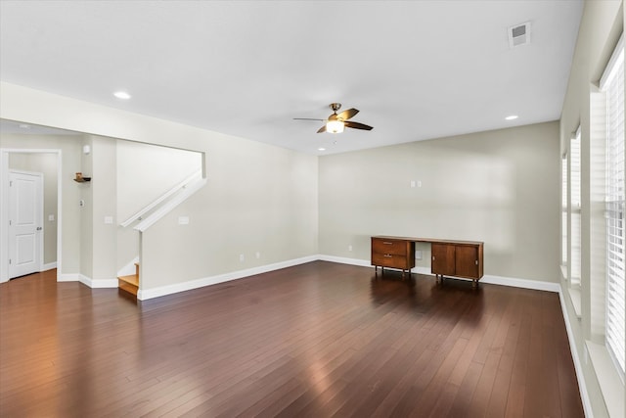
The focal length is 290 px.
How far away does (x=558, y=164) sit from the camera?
450 centimetres

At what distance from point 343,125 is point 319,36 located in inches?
58.3

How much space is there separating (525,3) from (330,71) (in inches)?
62.1

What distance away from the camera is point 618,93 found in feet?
4.81

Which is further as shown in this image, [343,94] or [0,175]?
[0,175]

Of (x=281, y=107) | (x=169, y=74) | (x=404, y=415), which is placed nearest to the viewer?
(x=404, y=415)

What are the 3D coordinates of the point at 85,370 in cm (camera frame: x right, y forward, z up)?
(-189, 242, -134)

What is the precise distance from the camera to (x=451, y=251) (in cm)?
507

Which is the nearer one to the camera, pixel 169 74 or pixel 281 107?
pixel 169 74

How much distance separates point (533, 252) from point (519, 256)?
0.68 feet

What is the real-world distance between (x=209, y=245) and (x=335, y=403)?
12.4ft

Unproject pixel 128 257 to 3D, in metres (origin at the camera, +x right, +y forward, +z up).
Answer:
(-3.41, 5.40, -0.90)

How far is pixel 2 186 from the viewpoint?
5.36m

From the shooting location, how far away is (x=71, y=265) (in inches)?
212

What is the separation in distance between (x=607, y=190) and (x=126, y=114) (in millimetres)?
5045

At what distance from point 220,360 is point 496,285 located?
463 cm

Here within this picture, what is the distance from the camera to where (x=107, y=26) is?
2.22 metres

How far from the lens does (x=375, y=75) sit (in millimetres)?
3012

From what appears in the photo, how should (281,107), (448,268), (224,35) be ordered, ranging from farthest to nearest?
1. (448,268)
2. (281,107)
3. (224,35)

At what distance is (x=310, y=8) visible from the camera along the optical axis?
2.00m

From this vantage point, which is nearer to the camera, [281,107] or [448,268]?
[281,107]

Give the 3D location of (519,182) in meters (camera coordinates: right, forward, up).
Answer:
(3.43, 4.84, 0.44)

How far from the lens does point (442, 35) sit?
2320mm
